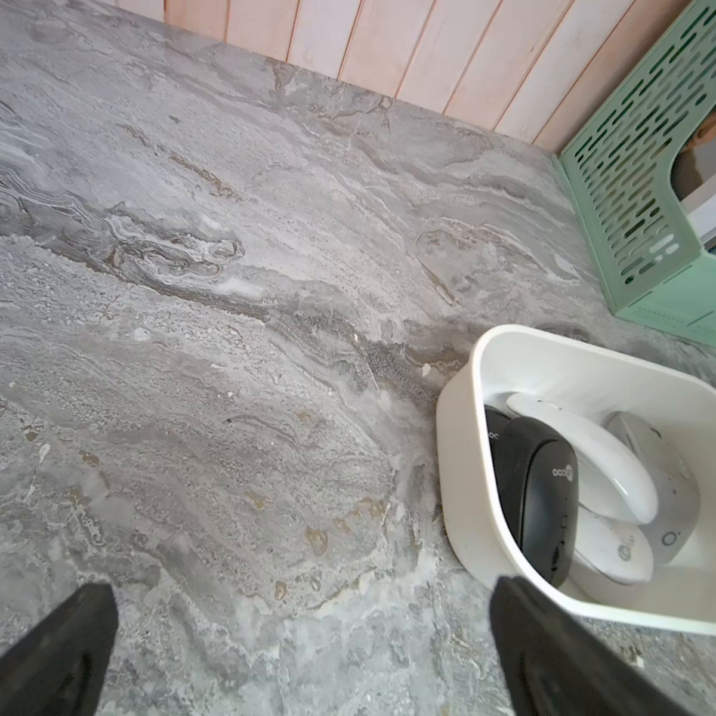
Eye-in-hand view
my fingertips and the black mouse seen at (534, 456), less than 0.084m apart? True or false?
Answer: false
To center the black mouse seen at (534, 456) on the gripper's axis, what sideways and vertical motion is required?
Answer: 0.132m to the right, 0.058m down
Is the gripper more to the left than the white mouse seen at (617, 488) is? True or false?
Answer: true
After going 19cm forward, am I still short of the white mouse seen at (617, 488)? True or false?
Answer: false
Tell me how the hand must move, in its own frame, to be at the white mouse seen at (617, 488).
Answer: 0.195m to the right, 0.087m down, 0.127m forward
